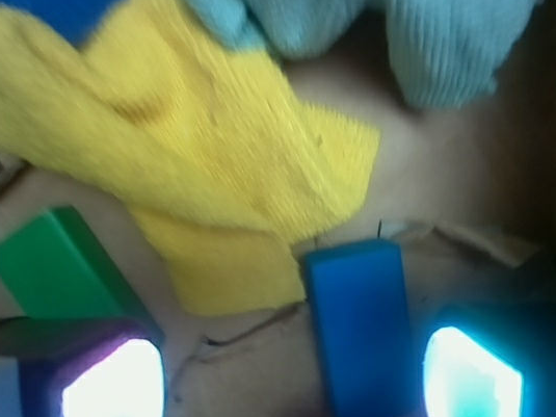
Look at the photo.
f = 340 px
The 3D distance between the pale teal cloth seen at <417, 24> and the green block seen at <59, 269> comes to 12.4 cm.
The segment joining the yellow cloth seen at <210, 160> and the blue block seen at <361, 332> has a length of 7.5 cm.
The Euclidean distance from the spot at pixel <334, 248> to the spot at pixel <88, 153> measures 8.2 cm.
